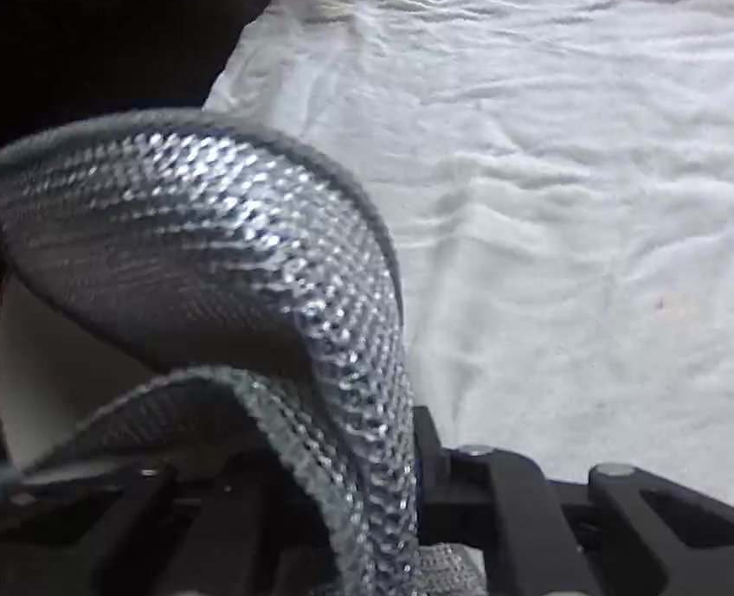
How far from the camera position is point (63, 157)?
0.099 metres

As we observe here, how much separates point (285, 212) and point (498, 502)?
0.051m

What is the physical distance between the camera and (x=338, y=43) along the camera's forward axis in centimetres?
30.0

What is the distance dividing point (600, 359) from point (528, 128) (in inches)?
3.76

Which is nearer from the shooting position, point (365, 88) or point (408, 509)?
point (408, 509)

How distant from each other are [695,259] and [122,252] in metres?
0.155

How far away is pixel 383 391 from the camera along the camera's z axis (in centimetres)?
9.4

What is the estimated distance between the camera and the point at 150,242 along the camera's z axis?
0.093 metres

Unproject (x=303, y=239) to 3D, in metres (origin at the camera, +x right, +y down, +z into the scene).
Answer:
(-0.009, -0.009, 0.094)

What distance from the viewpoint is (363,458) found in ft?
0.295

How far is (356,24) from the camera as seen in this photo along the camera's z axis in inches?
11.96

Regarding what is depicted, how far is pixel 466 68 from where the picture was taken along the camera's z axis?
0.254 metres

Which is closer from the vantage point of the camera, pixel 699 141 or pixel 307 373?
pixel 307 373

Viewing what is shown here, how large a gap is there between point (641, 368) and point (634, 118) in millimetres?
95

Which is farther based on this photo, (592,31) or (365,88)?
(365,88)

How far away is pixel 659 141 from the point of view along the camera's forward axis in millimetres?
197

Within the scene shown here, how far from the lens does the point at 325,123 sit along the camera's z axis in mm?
270

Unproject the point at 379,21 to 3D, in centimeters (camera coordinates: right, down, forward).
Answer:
(0.6, -13.7, 29.9)

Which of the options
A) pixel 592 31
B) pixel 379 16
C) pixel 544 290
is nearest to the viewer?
pixel 544 290

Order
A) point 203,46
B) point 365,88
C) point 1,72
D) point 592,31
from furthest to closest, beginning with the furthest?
1. point 1,72
2. point 203,46
3. point 365,88
4. point 592,31

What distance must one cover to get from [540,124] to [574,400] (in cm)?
10.7

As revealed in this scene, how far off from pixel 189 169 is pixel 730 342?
14.4cm

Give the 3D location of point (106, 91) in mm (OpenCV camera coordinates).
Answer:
(-175, -136, 391)
